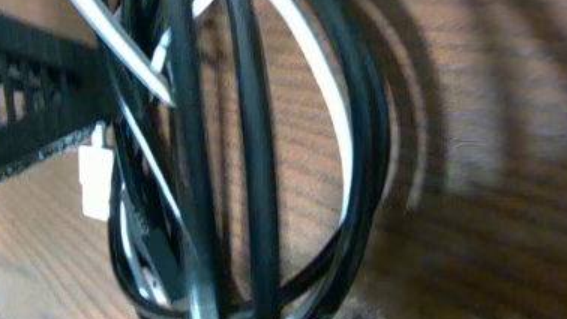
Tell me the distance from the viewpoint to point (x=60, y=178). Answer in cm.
21.3 cm

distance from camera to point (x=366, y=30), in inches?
4.1 in

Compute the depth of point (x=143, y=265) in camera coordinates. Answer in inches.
5.6 in

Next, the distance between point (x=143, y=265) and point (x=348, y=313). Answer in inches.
2.6 in

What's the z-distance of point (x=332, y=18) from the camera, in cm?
9.8 cm

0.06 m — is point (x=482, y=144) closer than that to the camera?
No

